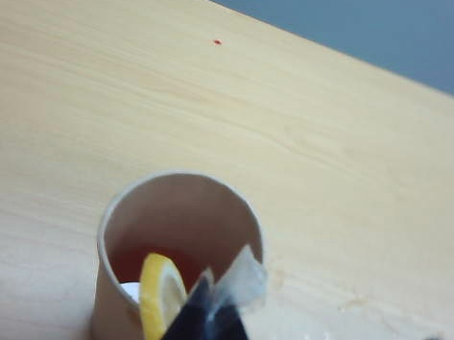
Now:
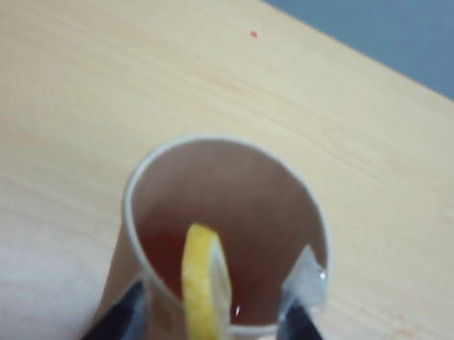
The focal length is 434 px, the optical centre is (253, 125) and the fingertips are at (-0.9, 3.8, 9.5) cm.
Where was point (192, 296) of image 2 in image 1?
[147, 310]
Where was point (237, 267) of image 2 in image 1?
[200, 265]
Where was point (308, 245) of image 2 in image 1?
[247, 247]
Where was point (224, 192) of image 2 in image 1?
[184, 211]
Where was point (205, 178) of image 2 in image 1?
[167, 202]
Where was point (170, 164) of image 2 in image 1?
[136, 199]
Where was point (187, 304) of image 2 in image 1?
[143, 317]
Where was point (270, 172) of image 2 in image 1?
[218, 194]
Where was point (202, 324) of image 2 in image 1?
[155, 329]
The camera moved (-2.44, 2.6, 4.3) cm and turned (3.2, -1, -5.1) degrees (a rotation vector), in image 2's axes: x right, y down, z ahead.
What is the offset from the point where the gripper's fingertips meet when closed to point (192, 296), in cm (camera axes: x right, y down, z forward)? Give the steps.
Same point in image 1: (147, 310)
Lens distortion: small
With the camera's turn undone = (147, 310) rotated by (-3.2, 1, 5.1) degrees = (135, 328)
Shift in x = 135 − 192 = -57 px
Pixels from centre = 135 − 253 = -118 px
Depth = (focal length × move right − pixels from centre × move ahead) ÷ shift = (434 × (-2.44) − (-118) × 4.3) ÷ (-57) = (-1058.96 − (-507.4)) ÷ (-57) = -551.56 ÷ (-57) = 9.7 cm
Right of the camera = (x − centre x) × depth ÷ focal length = (192 − 253) × 9.7 ÷ 434 = -1.4 cm
Down from the camera = (y − centre y) × depth ÷ focal length = (296 − 125) × 9.7 ÷ 434 = 3.8 cm
From the fingertips = (right, down, depth) − fingertips = (-1.4, 3.8, 9.7) − (-0.9, 3.8, 9.5) = (-0.5, 0.0, 0.2) cm
Would the fingertips close on that exact spot? yes
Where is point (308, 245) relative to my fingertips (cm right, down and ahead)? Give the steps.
Same point in image 1: (247, 247)
Lens distortion: small
With the camera's turn undone = (247, 247) rotated by (-3.2, 1, 5.1) degrees = (242, 273)
Shift in x = 242 − 308 = -66 px
Pixels from centre = 242 − 253 = -11 px
Depth = (focal length × move right − pixels from centre × move ahead) ÷ shift = (434 × (-2.44) − (-11) × 4.3) ÷ (-66) = (-1058.96 − (-47.3)) ÷ (-66) = -1011.66 ÷ (-66) = 15.3 cm
Right of the camera = (x − centre x) × depth ÷ focal length = (308 − 253) × 15.3 ÷ 434 = 1.9 cm
Down from the camera = (y − centre y) × depth ÷ focal length = (245 − 125) × 15.3 ÷ 434 = 4.2 cm
From the fingertips = (right, down, depth) − fingertips = (1.9, 4.2, 15.3) − (-0.9, 3.8, 9.5) = (2.8, 0.4, 5.8) cm
Would the fingertips close on that exact spot? no
